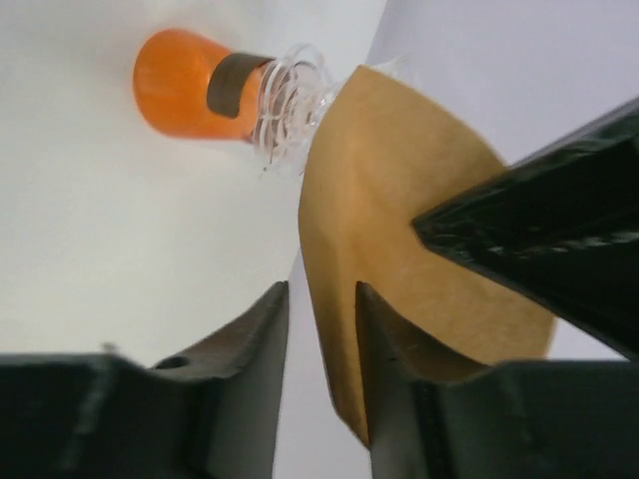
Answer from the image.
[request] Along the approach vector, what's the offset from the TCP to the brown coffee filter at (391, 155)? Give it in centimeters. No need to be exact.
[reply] 3
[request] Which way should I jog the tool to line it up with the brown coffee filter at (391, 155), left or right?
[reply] right
